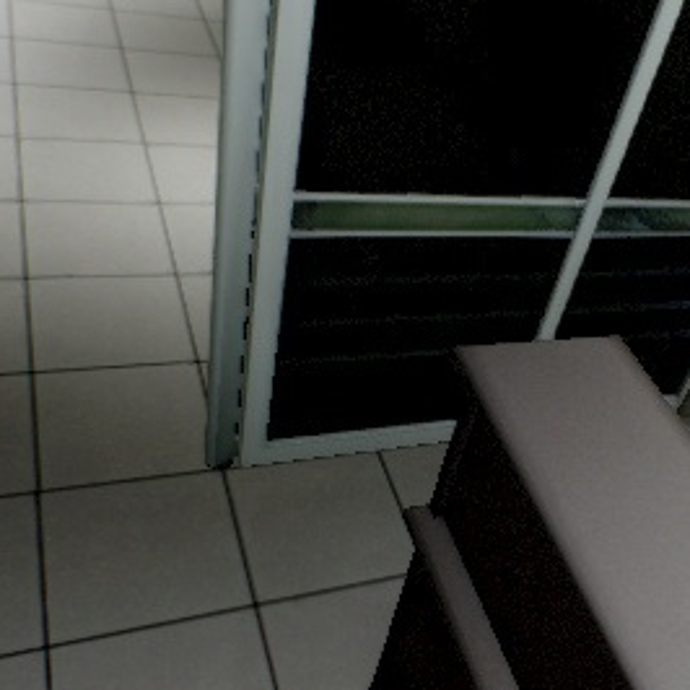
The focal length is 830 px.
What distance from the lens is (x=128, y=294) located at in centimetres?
326

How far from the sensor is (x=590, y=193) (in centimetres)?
232

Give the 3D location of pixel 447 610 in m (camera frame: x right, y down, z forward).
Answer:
(0.19, 0.48, 1.46)

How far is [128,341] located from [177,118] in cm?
168

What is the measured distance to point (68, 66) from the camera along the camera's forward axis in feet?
15.0

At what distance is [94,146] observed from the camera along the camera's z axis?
13.2 feet

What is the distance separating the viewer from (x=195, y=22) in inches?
208

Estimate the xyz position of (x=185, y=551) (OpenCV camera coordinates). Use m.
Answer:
(-0.42, 0.59, 2.43)

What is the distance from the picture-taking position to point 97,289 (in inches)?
128

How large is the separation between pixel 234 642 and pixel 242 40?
146 centimetres

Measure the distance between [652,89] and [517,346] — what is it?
1.17 m

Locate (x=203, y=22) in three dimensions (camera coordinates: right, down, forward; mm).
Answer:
(-760, -1889, 5314)

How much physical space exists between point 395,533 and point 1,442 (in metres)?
1.18

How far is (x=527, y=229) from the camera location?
236cm

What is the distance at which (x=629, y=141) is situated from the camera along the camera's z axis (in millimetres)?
2257

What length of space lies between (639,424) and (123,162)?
125 inches

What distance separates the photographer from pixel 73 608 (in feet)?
7.43
